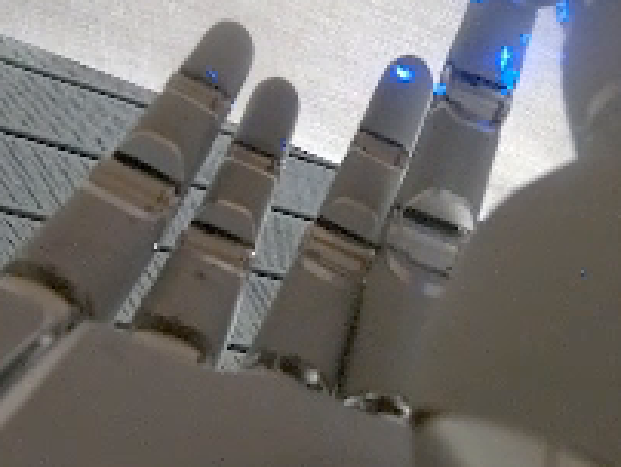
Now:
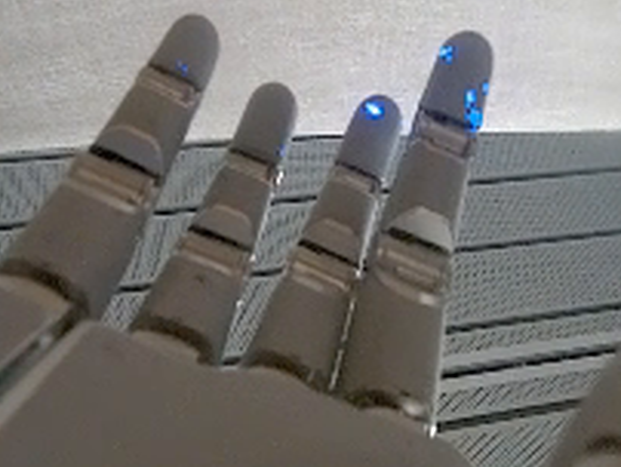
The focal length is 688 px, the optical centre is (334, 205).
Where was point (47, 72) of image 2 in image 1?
out of view
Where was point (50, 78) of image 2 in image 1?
out of view
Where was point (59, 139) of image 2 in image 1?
out of view
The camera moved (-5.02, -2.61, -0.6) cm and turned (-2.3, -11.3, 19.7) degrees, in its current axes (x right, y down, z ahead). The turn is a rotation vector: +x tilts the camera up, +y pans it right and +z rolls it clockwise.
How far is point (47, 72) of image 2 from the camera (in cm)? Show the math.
Same point in image 1: out of view, so can't triangulate
Estimated depth ≈ 68.4 cm
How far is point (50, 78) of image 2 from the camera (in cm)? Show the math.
Same point in image 1: out of view, so can't triangulate
Estimated depth ≈ 68.9 cm
